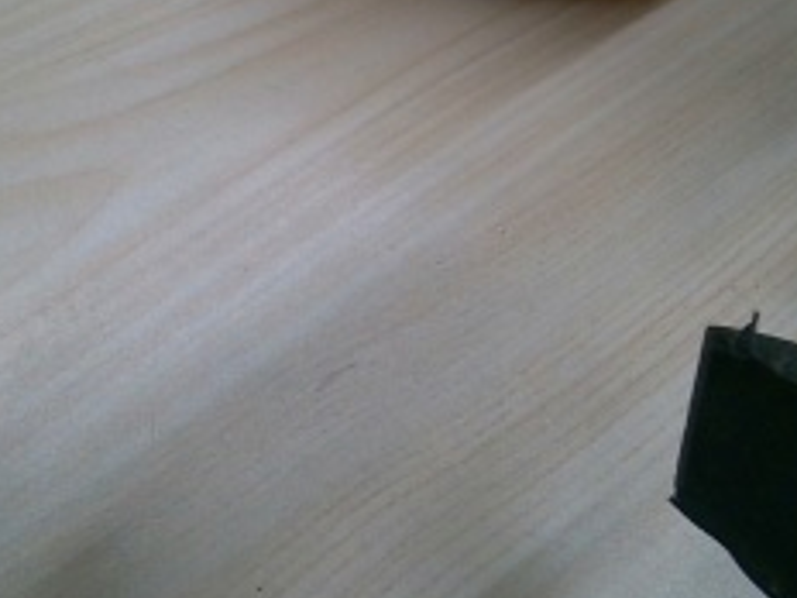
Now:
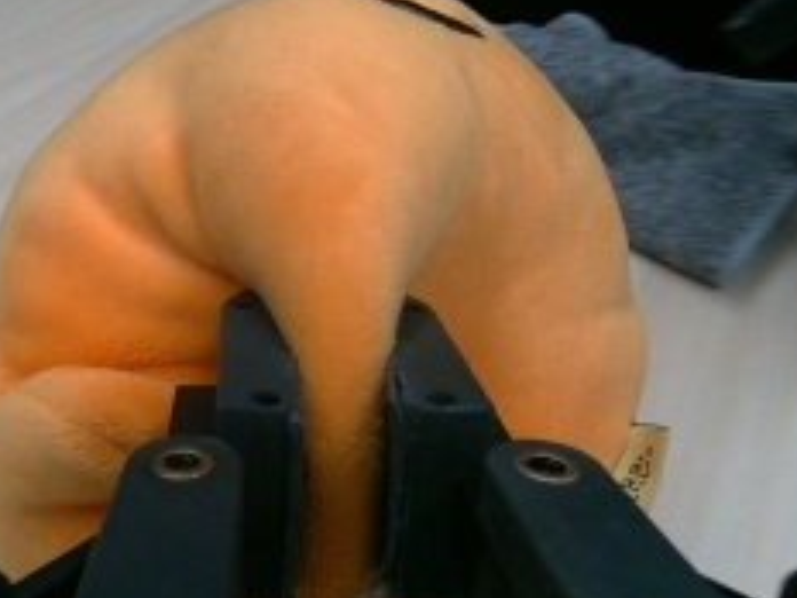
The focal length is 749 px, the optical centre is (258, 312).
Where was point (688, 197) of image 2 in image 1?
out of view
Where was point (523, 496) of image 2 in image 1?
on the gripper
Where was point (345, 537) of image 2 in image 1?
moved
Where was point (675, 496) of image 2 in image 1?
out of view
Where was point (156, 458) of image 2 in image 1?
on the gripper
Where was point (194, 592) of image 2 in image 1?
on the gripper
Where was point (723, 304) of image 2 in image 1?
out of view
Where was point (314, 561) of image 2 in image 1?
moved
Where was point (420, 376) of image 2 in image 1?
on the gripper
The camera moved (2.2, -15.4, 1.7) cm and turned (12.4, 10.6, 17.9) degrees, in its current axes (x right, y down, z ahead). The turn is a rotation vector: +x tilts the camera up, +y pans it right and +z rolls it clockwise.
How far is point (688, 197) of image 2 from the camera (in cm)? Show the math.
Match in image 1: out of view, so can't triangulate
Depth ≈ 29.7 cm
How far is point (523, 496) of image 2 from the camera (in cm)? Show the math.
Match in image 1: it moves with the camera, so can't triangulate
Depth ≈ 6.5 cm
